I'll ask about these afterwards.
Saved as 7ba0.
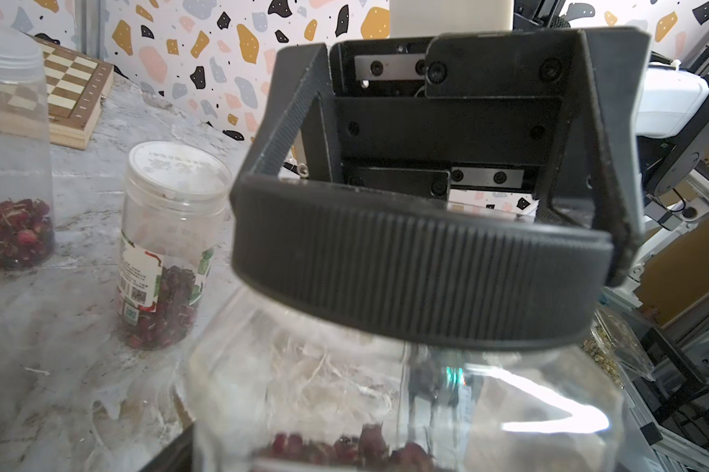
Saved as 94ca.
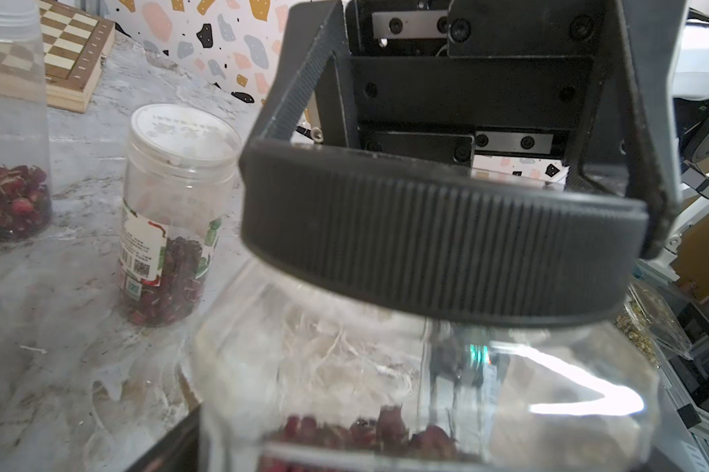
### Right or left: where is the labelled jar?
Left

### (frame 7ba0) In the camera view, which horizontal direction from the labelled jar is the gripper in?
Right

